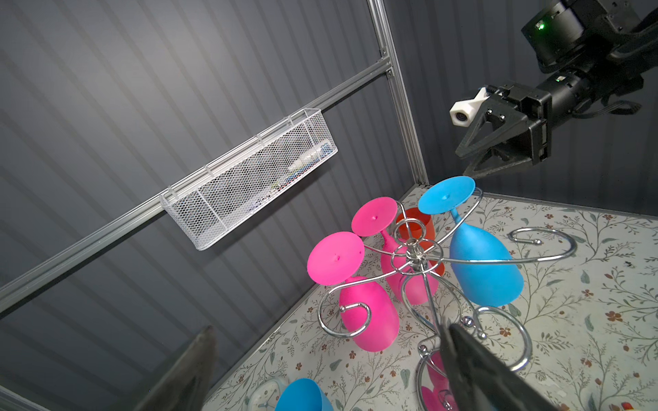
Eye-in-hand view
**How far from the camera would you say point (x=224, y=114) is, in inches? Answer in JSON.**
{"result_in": 21.8}

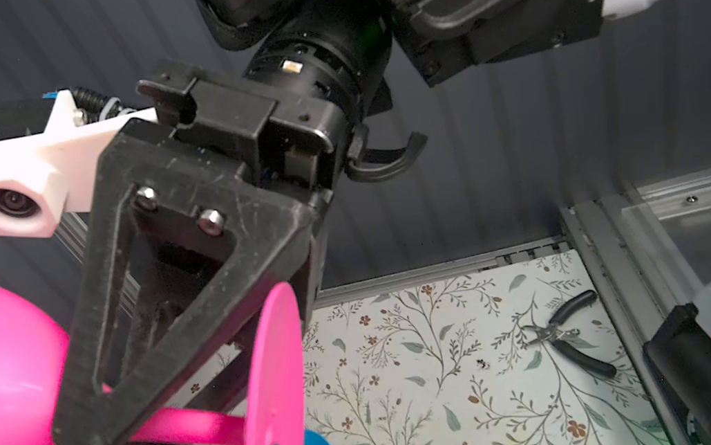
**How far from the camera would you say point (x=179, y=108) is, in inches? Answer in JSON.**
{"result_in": 5.5}

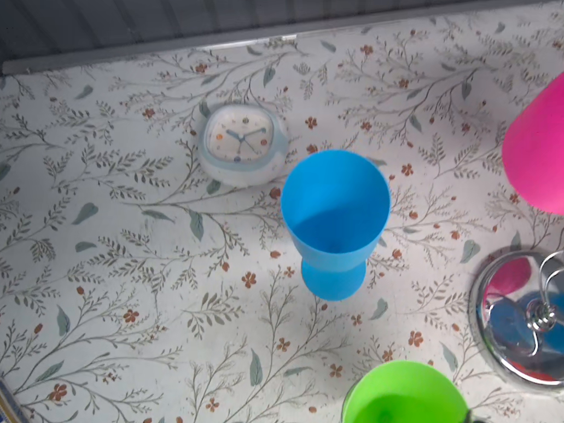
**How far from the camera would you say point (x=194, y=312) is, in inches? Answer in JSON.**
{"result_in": 16.8}

